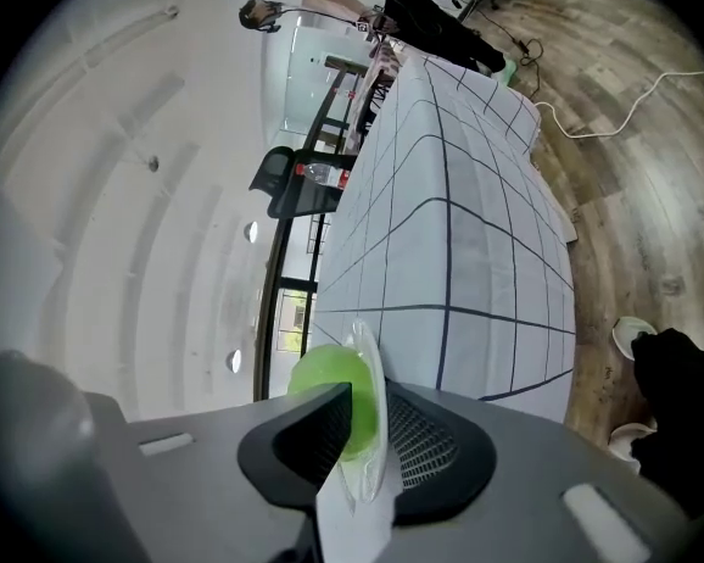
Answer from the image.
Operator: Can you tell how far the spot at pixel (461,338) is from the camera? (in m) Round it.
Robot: 0.08
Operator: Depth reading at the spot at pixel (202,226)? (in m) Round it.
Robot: 3.34
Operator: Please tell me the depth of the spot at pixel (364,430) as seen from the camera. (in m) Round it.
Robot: 0.10
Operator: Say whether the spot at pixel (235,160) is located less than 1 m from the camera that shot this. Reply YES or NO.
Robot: NO
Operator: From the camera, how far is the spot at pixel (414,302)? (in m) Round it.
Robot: 0.10
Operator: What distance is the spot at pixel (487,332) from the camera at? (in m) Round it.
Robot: 0.09
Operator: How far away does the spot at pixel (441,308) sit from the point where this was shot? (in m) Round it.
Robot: 0.09
